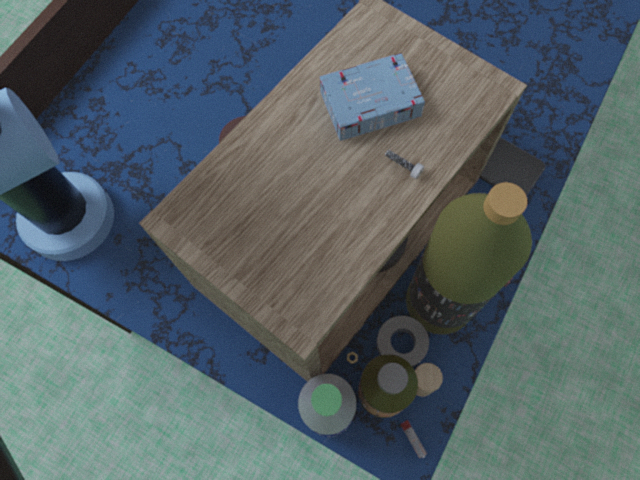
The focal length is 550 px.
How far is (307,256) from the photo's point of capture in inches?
20.51

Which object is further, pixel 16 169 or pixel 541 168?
pixel 541 168

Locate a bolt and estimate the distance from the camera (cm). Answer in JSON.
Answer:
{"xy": [406, 164], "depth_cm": 54.1}

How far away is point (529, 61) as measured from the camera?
0.858 m

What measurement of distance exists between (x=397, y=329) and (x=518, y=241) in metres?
0.260

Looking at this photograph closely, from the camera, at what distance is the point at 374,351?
0.703 meters

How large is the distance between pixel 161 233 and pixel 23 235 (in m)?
0.318

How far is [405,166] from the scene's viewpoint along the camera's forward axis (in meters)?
0.543

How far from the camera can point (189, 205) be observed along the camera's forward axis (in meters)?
0.544

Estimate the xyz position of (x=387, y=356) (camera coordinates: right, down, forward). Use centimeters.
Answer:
(7.4, 12.7, 60.2)

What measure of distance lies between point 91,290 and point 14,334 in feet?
3.073

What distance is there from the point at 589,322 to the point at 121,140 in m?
1.253

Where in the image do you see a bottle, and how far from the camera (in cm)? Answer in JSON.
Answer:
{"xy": [327, 404], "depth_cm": 53.8}

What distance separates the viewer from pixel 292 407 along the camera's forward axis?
681 mm

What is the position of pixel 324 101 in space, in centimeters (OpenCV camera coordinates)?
(0.5, -14.6, 58.1)

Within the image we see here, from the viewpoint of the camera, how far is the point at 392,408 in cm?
58.1

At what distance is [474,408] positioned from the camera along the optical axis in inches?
54.87

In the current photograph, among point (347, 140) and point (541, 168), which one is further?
point (541, 168)

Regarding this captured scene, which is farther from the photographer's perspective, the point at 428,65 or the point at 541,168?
the point at 541,168
